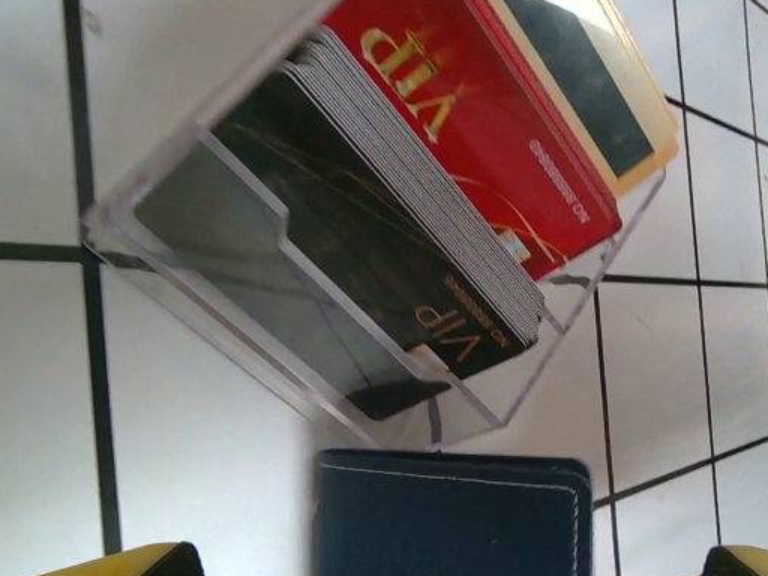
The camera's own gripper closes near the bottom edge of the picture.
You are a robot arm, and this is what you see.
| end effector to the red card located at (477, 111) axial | 8.6 centimetres |
